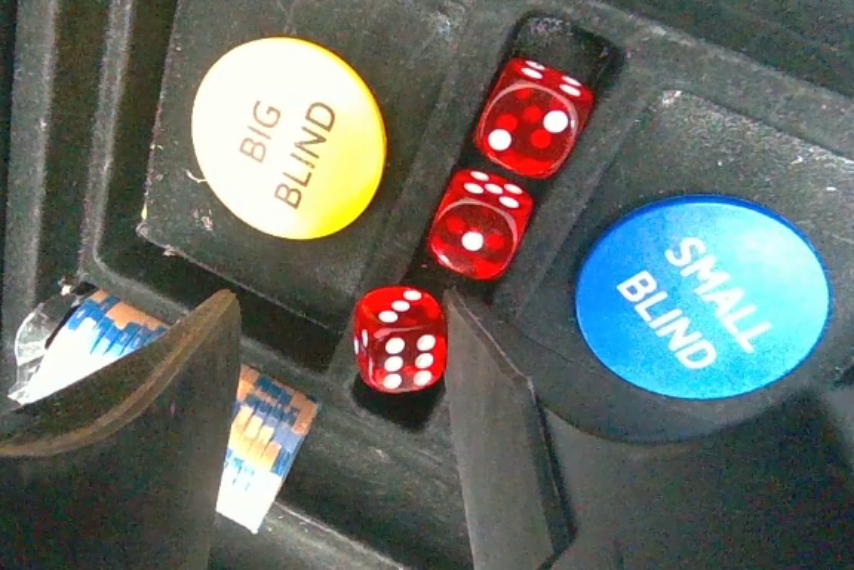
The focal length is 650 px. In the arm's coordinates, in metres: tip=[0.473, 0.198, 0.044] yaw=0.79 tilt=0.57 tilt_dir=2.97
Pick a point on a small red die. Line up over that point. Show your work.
Small red die: at (399, 321)
Spot straight below the gripper: (354, 285)
Gap right in the image ≈ 0.016 m
Gap up in the image ≈ 0.001 m
Image right, in the arm's axes = (cos(yaw), sin(yaw)) = (cos(0.79), sin(0.79)) = (0.704, 0.710)
Image up, in the arm's axes = (-sin(yaw), cos(yaw)) = (-0.710, 0.704)
Move = gap right · image right + gap up · image up = 0.016 · (0.704, 0.710) + 0.001 · (-0.710, 0.704) = (0.011, 0.012) m
Goal = tip + move = (0.473, 0.198) + (0.011, 0.012) = (0.484, 0.210) m
Length of the move = √(0.011² + 0.012²) = 0.016 m
Lined up to begin with (within 0.02 m)? 0.016 < 0.02, so yes
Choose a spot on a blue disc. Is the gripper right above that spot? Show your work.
Blue disc: at (702, 281)
Spot straight below the gripper: (354, 285)
Gap right in the image ≈ 0.075 m
Gap up in the image ≈ 0.012 m
Image right, in the arm's axes = (cos(yaw), sin(yaw)) = (cos(0.79), sin(0.79)) = (0.704, 0.710)
Image up, in the arm's axes = (-sin(yaw), cos(yaw)) = (-0.710, 0.704)
Move = gap right · image right + gap up · image up = 0.075 · (0.704, 0.710) + 0.012 · (-0.710, 0.704) = (0.044, 0.062) m
Goal = tip + move = (0.473, 0.198) + (0.044, 0.062) = (0.517, 0.260) m
Length of the move = √(0.044² + 0.062²) = 0.076 m
Lined up (within 0.02 m)? 0.076 ≥ 0.02, so no
